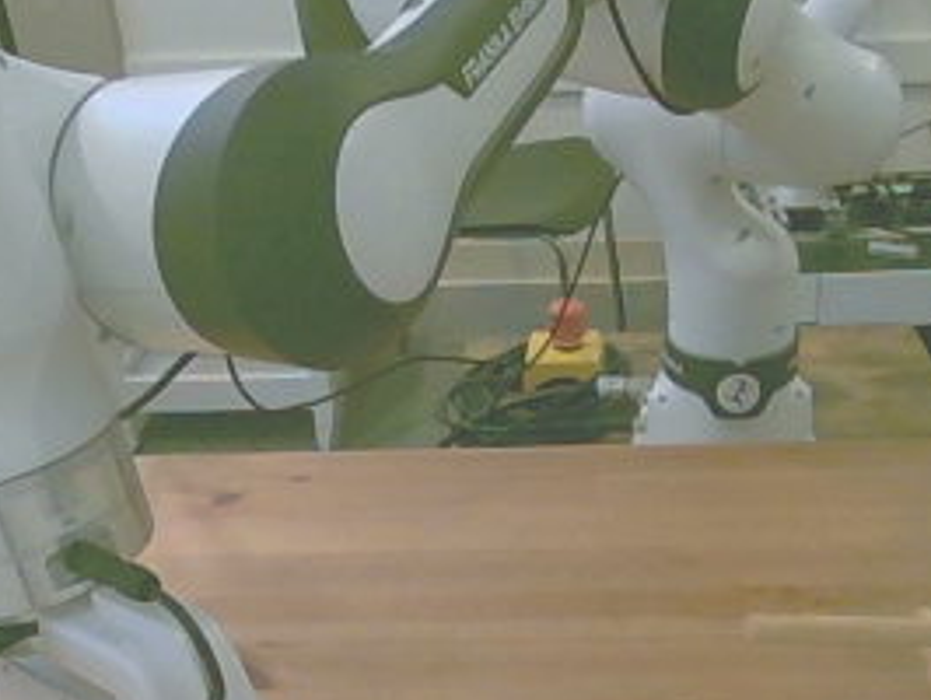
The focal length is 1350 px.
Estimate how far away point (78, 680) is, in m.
0.46
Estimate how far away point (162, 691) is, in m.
0.42
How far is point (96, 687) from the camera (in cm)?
45.1
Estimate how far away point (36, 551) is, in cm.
43.6
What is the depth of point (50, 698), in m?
0.48
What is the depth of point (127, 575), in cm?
42.4
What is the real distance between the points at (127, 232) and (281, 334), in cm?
6.1
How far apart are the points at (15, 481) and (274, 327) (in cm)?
9.5
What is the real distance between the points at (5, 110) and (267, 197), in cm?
8.7
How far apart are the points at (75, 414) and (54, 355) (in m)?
0.02
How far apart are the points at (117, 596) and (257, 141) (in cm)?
15.0
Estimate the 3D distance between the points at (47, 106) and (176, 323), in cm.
8.2
